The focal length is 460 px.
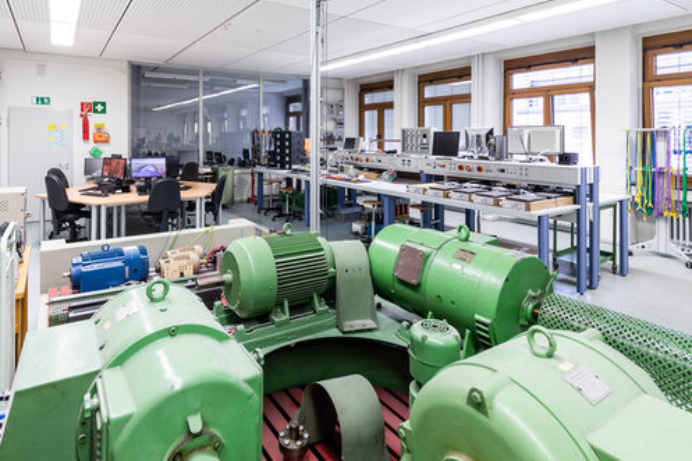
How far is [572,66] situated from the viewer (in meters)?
6.05

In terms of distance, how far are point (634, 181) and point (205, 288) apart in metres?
5.21

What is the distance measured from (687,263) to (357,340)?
4178mm

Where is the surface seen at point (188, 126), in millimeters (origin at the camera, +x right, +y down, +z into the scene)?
(-2869, -1916, 8016)

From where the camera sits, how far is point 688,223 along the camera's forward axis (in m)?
5.23

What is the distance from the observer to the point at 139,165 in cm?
574

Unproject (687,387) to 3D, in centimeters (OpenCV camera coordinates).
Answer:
(85, 38, 124)

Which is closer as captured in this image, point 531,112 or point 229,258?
point 229,258

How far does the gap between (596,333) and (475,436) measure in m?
0.46

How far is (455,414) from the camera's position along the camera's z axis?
921 mm

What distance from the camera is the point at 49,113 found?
6.45 meters

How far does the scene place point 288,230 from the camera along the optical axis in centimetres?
226

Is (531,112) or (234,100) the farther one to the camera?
(234,100)

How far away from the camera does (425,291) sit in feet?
6.79

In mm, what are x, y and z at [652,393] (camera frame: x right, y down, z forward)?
(614, 320, 1002)

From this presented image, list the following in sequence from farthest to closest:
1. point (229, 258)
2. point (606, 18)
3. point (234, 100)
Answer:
point (234, 100) > point (606, 18) > point (229, 258)

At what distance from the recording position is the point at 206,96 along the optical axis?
26.4 feet

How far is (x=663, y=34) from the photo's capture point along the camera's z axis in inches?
202

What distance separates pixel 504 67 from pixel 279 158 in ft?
12.3

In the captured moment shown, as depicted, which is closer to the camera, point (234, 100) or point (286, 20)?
point (286, 20)

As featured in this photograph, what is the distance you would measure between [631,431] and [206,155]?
830cm

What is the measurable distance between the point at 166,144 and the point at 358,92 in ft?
13.4

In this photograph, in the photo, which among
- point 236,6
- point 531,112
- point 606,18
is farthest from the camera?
point 531,112
